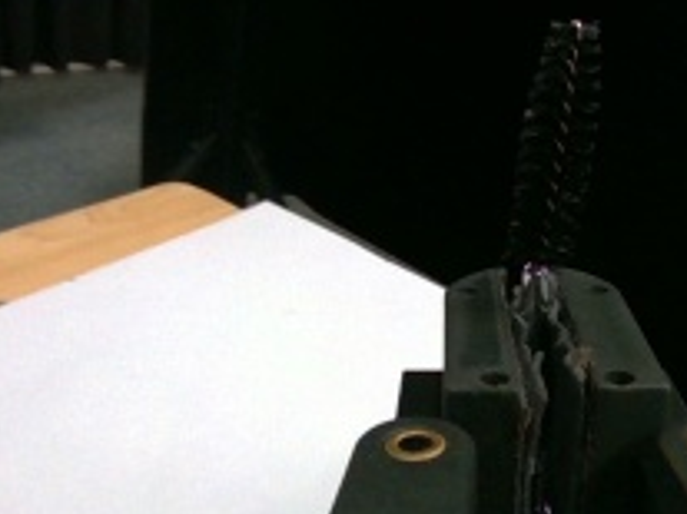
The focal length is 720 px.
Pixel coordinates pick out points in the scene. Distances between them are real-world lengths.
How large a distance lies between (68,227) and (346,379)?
10.49 inches

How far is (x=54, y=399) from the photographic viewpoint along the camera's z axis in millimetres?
406

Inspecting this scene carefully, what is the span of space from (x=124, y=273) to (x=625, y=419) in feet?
1.57

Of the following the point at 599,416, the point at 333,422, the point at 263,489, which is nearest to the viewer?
the point at 599,416

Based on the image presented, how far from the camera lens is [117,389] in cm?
42.0

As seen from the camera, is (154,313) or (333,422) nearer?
(333,422)

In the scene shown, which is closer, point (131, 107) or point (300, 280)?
point (300, 280)

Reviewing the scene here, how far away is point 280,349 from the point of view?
1.562ft

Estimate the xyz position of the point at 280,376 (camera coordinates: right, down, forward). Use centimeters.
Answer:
(-3.7, 7.4, 45.2)

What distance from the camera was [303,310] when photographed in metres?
0.52

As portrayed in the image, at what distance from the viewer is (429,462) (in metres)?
0.07

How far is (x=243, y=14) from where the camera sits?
55.76 inches

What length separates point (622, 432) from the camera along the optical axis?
0.07 m

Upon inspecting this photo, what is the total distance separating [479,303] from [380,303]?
17.66 inches

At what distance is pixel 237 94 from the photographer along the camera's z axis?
4.911 ft

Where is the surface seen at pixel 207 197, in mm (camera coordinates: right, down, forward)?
(-118, -52, 678)

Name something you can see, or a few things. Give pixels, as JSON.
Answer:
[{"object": "slim black bottle brush", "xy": [552, 160]}]
